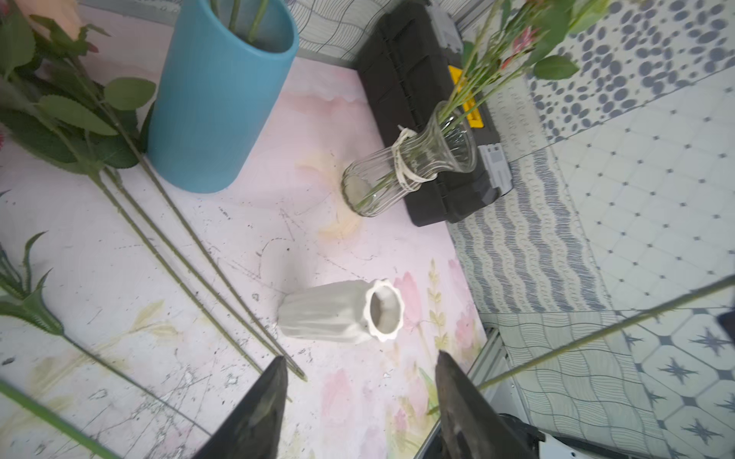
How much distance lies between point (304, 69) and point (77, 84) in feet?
1.104

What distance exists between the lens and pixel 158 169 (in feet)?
0.931

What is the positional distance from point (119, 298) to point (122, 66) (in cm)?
25.2

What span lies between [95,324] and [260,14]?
11.55 inches

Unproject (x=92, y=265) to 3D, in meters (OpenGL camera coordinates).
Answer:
(-0.257, -0.038, -0.245)

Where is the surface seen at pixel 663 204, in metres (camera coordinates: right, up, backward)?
(0.540, 0.031, -0.460)

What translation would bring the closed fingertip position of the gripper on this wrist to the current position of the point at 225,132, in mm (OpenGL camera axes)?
(-120, 125, -131)

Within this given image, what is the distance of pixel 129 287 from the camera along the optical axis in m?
0.259

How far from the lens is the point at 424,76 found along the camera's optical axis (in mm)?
491

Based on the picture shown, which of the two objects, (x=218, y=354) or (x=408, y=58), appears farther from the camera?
(x=408, y=58)

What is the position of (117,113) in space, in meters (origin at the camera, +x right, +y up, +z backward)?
(-0.250, 0.105, -0.263)

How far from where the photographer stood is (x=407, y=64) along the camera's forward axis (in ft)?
1.667

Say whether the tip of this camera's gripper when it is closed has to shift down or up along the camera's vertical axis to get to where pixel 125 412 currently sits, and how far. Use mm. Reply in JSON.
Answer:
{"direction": "down", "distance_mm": 113}

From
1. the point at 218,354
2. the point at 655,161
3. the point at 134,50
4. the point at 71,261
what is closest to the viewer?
the point at 71,261

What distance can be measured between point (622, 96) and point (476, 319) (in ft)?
1.716

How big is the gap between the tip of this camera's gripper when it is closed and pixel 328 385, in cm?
32.5

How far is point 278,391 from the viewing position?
0.276 ft

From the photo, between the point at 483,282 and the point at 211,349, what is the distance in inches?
26.65

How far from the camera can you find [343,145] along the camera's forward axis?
0.513 meters

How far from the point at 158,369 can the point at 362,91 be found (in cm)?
58.4

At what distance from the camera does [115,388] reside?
0.775 feet

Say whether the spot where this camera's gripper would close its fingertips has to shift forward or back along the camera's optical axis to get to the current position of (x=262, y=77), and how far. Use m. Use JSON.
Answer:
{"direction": "forward", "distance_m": 0.091}

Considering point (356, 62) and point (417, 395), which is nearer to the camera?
point (417, 395)

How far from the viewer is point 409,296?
527mm

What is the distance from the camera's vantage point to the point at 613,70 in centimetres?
46.9

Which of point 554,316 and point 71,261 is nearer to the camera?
point 71,261

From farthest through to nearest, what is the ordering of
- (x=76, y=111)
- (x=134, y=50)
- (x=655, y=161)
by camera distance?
(x=655, y=161), (x=134, y=50), (x=76, y=111)
